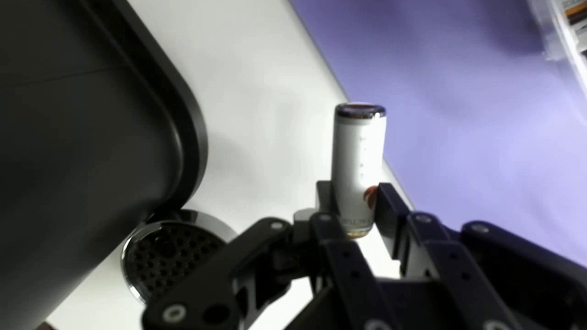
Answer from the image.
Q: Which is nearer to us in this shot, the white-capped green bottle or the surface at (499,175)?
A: I can't see the white-capped green bottle here.
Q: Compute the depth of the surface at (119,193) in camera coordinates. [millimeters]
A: Roughly 169 millimetres.
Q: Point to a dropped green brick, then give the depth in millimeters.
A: I don't see the dropped green brick anywhere in the frame.
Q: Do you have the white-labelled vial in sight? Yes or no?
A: Yes.
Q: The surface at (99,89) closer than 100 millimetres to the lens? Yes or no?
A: No.
